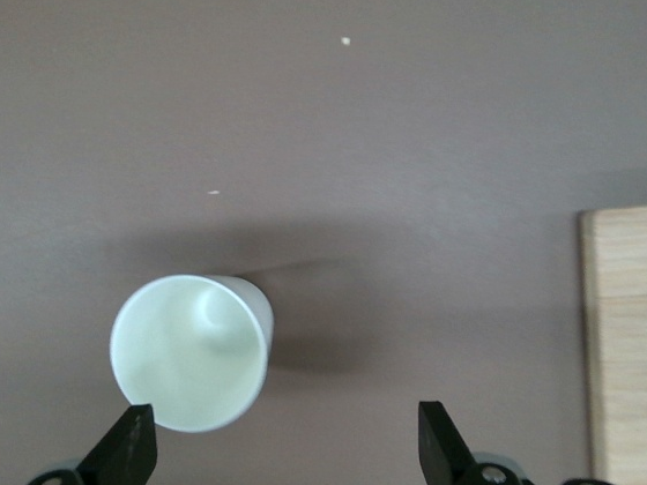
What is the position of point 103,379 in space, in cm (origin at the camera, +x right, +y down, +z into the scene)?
(-14.9, 9.3, 29.7)

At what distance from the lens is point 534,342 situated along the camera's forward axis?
0.280 m

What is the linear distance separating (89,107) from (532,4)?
11.29 inches

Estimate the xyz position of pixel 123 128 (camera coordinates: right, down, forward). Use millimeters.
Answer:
(-131, -75, 290)

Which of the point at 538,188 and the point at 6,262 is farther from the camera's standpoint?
the point at 6,262

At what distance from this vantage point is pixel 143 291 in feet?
0.700

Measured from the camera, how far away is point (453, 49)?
0.907ft

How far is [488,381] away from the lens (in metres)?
0.282

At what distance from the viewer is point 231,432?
0.294m

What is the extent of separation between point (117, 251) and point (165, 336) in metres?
0.075

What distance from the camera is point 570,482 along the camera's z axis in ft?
0.330

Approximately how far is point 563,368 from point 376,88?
211 mm

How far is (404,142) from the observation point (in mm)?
280

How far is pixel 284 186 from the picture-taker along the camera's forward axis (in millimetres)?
286

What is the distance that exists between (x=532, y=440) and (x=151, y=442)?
24.1cm

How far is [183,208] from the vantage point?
0.951 ft

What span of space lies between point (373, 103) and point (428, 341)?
154mm

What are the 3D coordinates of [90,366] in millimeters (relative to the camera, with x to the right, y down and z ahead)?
(-158, 84, 297)

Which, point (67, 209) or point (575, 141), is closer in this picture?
point (575, 141)

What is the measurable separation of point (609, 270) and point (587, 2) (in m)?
0.161

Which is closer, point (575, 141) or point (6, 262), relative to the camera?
point (575, 141)
